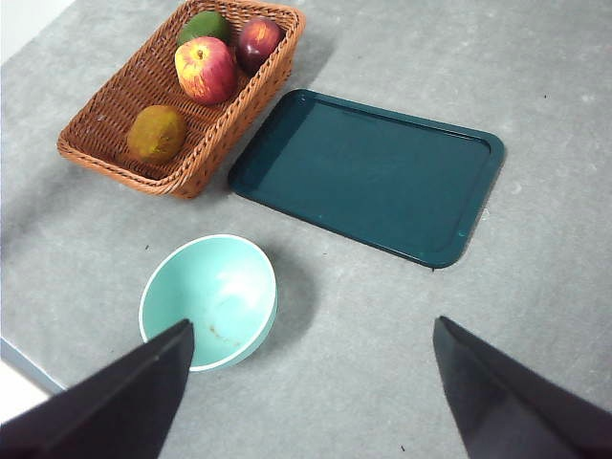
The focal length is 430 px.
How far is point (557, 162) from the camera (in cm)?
42.4
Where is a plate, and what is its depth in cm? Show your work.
Pixel: (368, 172)
Opposite edges: (260, 127), (482, 209)
Size in pixels = sqrt((482 - 260)^2 + (209 - 127)^2) = 237 px
True size: about 26.9 cm
Depth = focal length * true size / size in pixels = 430 * 26.9 / 237 = 48.8 cm
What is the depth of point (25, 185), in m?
0.560
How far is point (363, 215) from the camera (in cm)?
43.2
